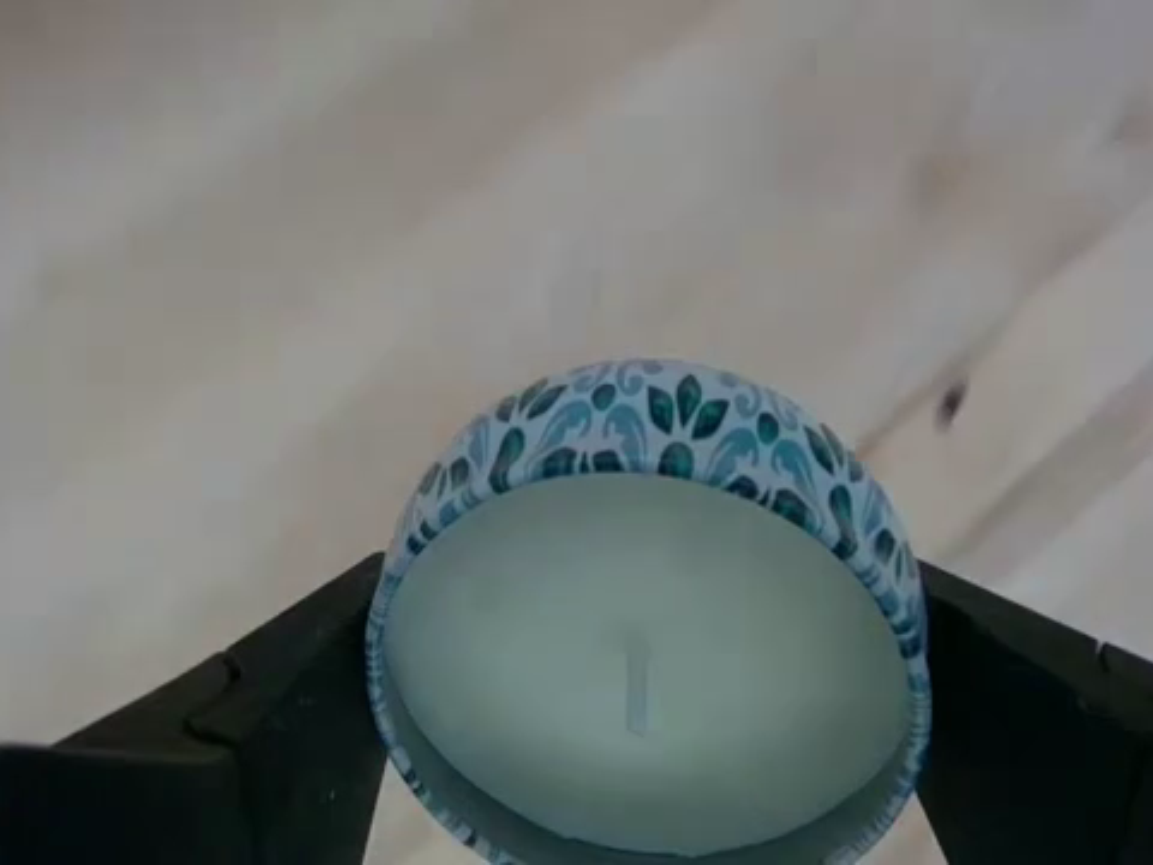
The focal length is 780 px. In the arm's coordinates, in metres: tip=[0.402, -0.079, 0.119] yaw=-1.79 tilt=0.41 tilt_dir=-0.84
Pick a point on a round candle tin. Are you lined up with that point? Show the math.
Round candle tin: pixel (649, 611)
Where the gripper would land: (625, 575)
Offset right in the image ~ -0.004 m
Offset up in the image ~ 0.000 m
Image right, in the arm's axes = (cos(yaw), sin(yaw)) = (cos(-1.79), sin(-1.79)) = (-0.217, -0.976)
Image up, in the arm's axes = (-sin(yaw), cos(yaw)) = (0.976, -0.217)
Move = offset right * image right + offset up * image up = -0.004 * (-0.217, -0.976) + 0.000 * (0.976, -0.217) = (0.001, 0.004) m
New position = tip + move = (0.402, -0.079) + (0.001, 0.004) = (0.403, -0.075) m
Distance to move = sqrt(0.001**2 + 0.004**2) = 0.004 m
Lined up (within 0.02 m)? 0.004 < 0.02, so yes
